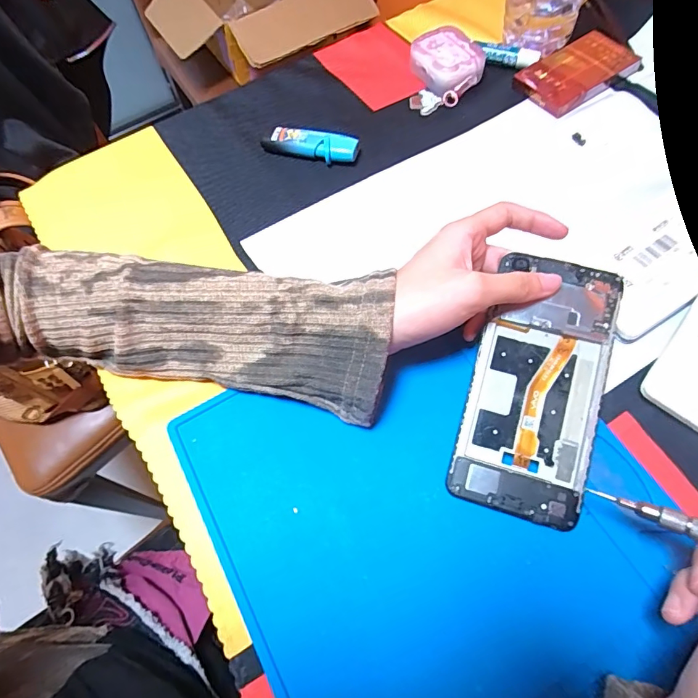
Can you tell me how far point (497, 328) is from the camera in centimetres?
27.1

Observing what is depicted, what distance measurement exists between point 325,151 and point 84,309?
226mm

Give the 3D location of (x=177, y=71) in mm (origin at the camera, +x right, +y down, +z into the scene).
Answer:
(-420, -679, 1103)

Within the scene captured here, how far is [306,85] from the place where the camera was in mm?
431

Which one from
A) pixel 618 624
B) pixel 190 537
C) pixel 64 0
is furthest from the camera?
pixel 64 0

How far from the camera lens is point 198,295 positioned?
26.8cm

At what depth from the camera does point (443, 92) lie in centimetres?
40.5

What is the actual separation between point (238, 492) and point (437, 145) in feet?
1.03

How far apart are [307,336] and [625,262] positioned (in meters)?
0.22

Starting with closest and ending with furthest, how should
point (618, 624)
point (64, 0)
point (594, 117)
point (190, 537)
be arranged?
point (618, 624) < point (190, 537) < point (594, 117) < point (64, 0)

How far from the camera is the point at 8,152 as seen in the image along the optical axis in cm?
65.0

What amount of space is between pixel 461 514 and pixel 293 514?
94mm

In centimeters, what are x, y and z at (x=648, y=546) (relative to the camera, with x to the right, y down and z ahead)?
(15.8, 10.4, 23.7)

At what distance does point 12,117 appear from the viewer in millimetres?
640

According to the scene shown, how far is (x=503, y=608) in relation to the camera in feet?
0.76

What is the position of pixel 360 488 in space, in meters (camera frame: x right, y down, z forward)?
(0.007, 0.081, 0.262)

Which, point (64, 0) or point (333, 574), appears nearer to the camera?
point (333, 574)

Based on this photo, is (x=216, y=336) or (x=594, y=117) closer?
(x=216, y=336)

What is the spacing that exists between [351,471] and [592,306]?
171mm

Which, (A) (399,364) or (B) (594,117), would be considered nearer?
(A) (399,364)

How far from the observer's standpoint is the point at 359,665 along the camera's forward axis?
225 millimetres

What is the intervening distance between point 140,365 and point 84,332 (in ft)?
0.13

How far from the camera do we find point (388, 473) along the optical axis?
0.865 ft
